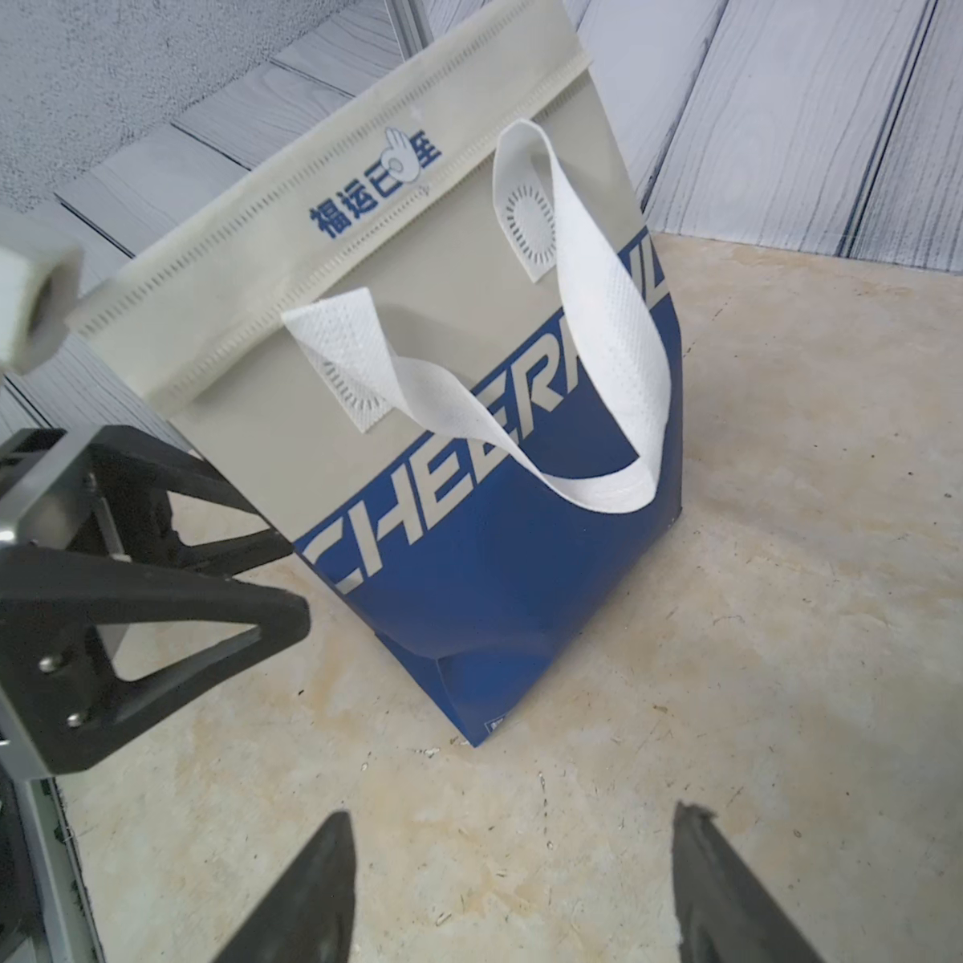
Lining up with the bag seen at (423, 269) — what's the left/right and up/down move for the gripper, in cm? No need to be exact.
Approximately 3 cm left and 7 cm up.
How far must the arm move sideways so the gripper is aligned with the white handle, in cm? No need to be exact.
Approximately 5 cm left.
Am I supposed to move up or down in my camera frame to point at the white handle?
Go up to aim at the white handle.
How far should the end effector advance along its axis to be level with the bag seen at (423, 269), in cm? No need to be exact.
13 cm more.
